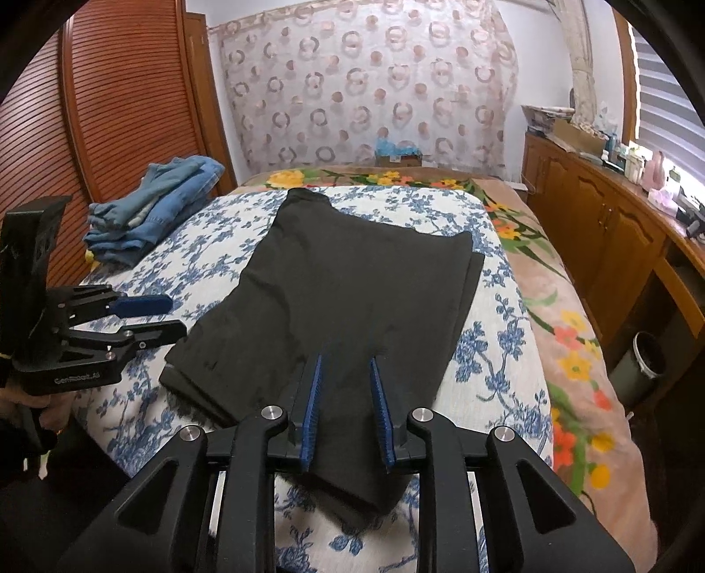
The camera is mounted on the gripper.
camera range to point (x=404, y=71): 145.2 cm
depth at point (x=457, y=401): 15.2 cm
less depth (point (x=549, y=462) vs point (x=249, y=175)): point (x=549, y=462)
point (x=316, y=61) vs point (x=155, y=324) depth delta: 133.5 cm
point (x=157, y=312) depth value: 20.2 cm
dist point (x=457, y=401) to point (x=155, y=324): 21.5 cm
